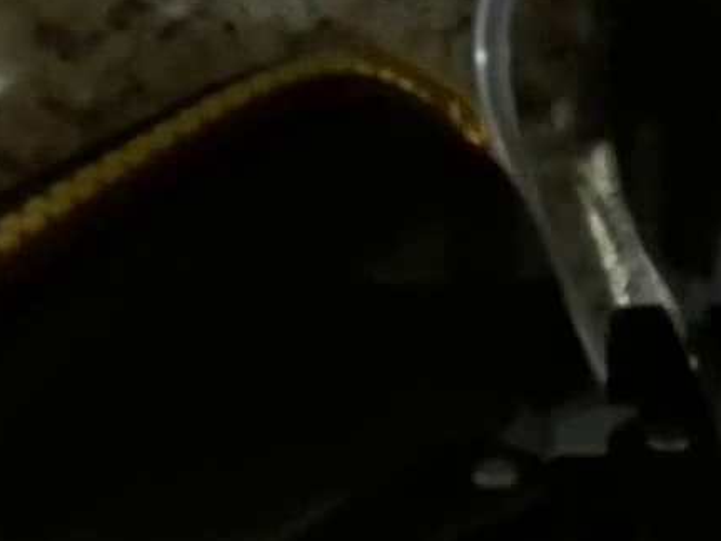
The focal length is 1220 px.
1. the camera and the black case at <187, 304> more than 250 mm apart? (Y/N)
N.
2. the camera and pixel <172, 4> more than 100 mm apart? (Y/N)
Y.
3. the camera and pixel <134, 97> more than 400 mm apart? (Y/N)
N.
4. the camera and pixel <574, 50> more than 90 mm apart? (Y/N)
Y.
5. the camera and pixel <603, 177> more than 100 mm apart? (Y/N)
Y.
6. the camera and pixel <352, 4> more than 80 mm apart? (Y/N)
Y.
